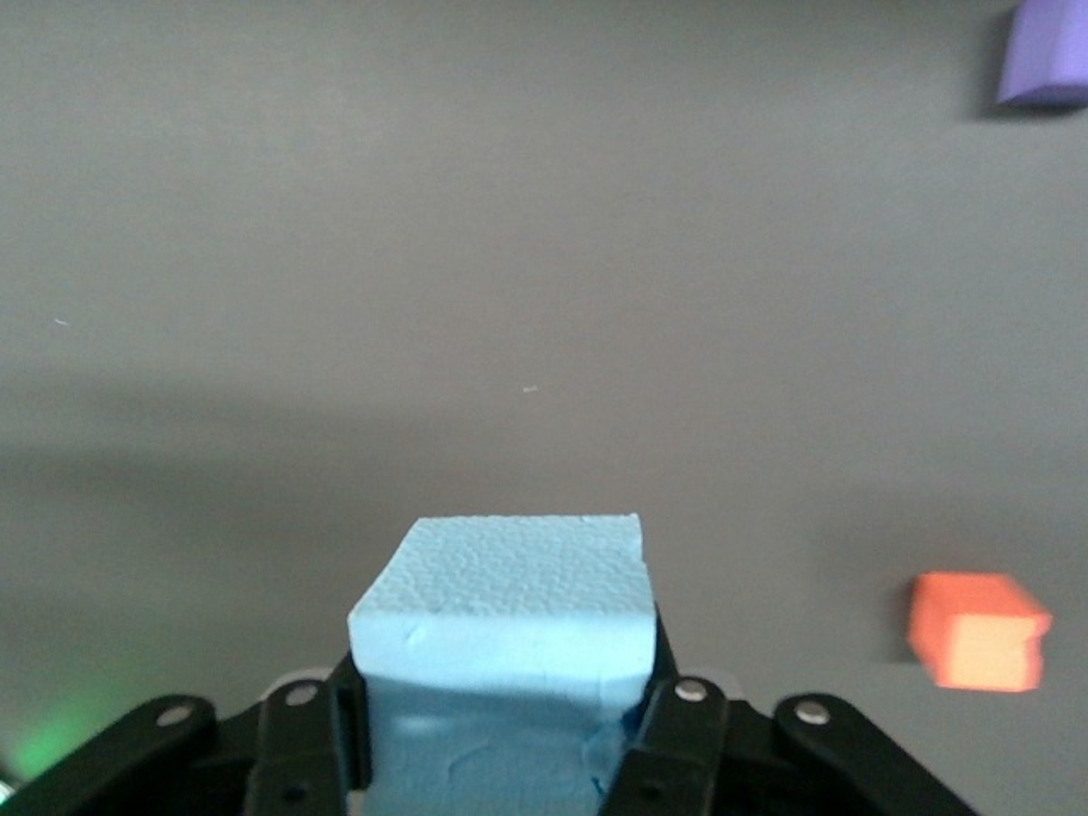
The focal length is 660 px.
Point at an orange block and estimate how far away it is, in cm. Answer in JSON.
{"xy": [976, 633], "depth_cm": 46.5}
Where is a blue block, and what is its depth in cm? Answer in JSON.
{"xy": [509, 587], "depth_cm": 13.1}
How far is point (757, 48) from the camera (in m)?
0.45
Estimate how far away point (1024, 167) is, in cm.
44.4
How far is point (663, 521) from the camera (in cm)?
54.5
